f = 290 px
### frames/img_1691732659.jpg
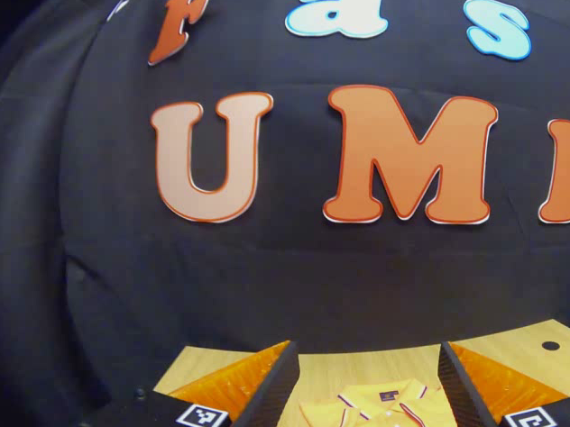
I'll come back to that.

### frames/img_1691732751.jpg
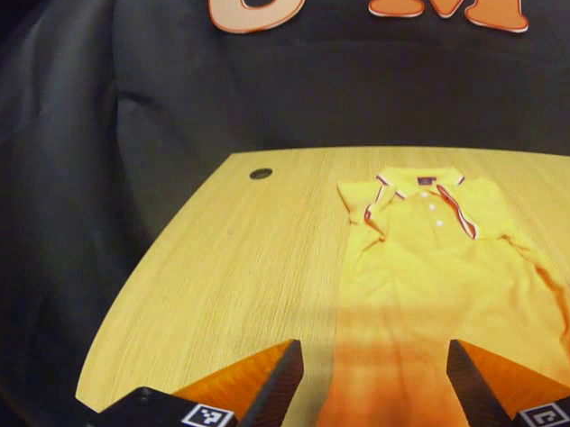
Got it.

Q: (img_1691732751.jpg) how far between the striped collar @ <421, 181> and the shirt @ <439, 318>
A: roughly 0.354 meters
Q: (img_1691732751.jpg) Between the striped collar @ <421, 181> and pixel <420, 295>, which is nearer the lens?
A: I'd say pixel <420, 295>.
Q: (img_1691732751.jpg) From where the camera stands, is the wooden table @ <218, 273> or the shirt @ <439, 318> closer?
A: Going with the shirt.
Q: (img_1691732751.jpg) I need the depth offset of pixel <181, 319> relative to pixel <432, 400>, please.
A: It's 0.164 meters deeper.
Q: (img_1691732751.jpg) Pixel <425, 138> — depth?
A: Roughly 0.654 meters.
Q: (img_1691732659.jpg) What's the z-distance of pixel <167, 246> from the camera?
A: Maybe 0.657 meters.
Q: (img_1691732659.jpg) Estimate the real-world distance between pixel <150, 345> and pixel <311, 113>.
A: It's about 0.771 meters.
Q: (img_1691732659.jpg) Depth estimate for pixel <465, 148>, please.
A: Maybe 0.527 meters.
